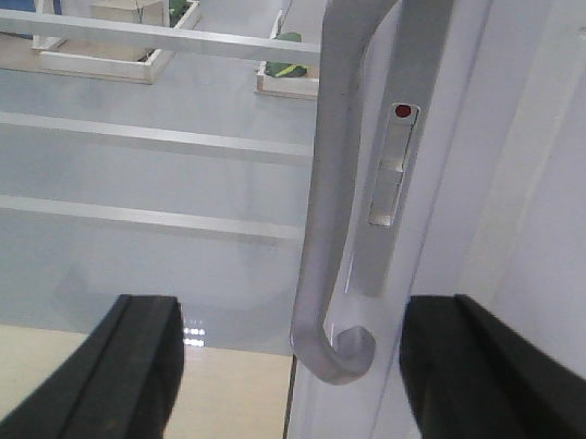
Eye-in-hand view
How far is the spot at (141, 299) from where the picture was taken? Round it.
About 0.11 metres
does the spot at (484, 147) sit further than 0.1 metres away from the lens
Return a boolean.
True
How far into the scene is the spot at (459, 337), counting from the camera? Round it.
About 0.10 metres
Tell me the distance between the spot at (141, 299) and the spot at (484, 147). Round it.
About 0.25 metres
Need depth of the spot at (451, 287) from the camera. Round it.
About 0.37 metres
